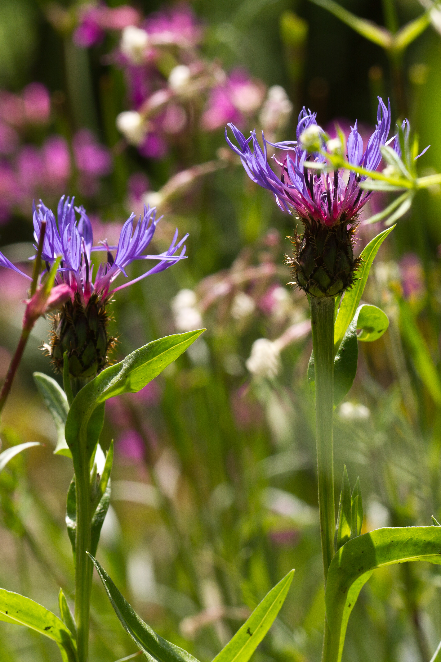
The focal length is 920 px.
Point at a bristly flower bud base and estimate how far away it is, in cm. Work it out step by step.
Pixel: (82, 337)
Edges: (77, 378), (92, 294)
Size in the image = sqrt((92 - 77)**2 + (378 - 294)**2) = 85 px
Physical size ~ 2.3 cm
Depth = focal length * physical size / size in the image = 920 * 2.3 / 85 = 24.9 cm
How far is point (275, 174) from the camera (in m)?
0.232
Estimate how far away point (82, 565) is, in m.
0.240
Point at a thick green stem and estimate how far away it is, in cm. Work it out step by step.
Pixel: (324, 418)
Edges: (322, 296), (324, 580)
Size in the image = sqrt((324 - 322)**2 + (580 - 296)**2) = 284 px
Physical size ~ 7.0 cm
Depth = focal length * physical size / size in the image = 920 * 7.0 / 284 = 22.7 cm
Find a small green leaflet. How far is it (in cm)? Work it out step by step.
Pixel: (118, 386)
Edges: (66, 436), (202, 329)
Size in the image = sqrt((202 - 66)**2 + (436 - 329)**2) = 173 px
Physical size ~ 4.3 cm
Depth = focal length * physical size / size in the image = 920 * 4.3 / 173 = 22.9 cm
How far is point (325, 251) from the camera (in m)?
0.229
